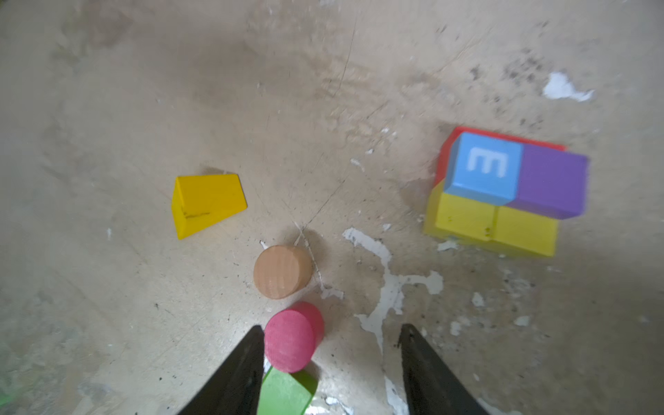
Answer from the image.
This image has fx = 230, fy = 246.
Question: If the gripper were lined up over the purple cube seen at [552, 183] but meant to reach the green block seen at [285, 393], which way should it shift in the image, left or right?
Options: left | right
Answer: left

Question: A crop window starts centred on the image; to move it farther from the yellow wedge, should it slide right or left?
Options: left | right
Answer: right

Question: To lose sight of the yellow wedge as quickly as possible by panning, which way should the camera go, left or right?
Options: right | left
Answer: right

Question: Quick one, camera's view: which side of the wood block tower is closer to the gripper, right or left?
Options: right | left
Answer: left

Question: In the camera's image, would moving the purple cube seen at [552, 183] straight to the left head it toward the pink cylinder seen at [292, 339]?
Options: no | yes
Answer: yes

Question: If the picture were flipped upside down, would the yellow wedge be below the green block seen at [285, 393]?
Options: yes | no
Answer: yes

